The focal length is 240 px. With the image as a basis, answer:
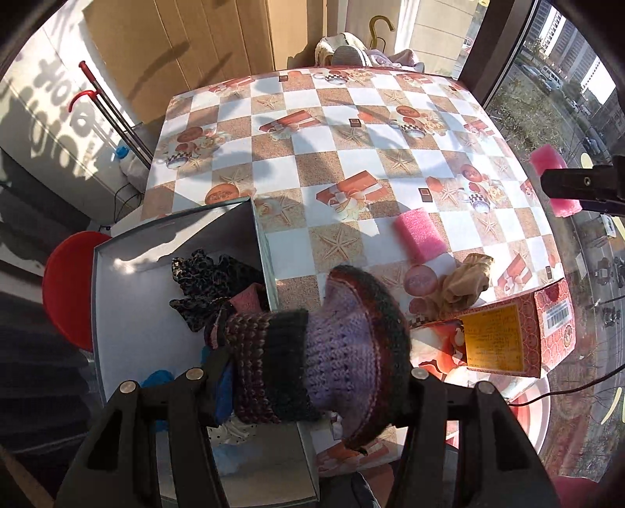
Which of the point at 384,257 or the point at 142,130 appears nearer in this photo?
the point at 384,257

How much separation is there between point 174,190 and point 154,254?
0.419 ft

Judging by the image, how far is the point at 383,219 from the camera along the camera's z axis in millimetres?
310

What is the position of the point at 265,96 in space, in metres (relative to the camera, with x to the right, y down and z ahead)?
(-0.082, -0.339, 0.387)

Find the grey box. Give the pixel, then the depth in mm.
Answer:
(129, 313), 248 mm

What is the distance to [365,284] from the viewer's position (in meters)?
0.088

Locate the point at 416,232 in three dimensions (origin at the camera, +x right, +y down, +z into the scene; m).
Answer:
(0.140, -0.044, 0.283)

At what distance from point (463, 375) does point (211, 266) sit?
0.308 meters

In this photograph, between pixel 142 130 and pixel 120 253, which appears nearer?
pixel 120 253

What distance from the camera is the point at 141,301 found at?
0.909ft

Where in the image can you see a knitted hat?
(332,352)

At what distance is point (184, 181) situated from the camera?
333mm

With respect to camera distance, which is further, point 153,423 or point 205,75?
point 205,75

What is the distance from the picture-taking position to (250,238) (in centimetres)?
28.8

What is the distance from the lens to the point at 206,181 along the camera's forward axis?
13.07 inches

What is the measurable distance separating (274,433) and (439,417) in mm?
245

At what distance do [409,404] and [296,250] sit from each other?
24.7 centimetres

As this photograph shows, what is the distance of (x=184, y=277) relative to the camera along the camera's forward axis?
0.251 meters

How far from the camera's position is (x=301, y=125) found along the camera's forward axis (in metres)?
0.361
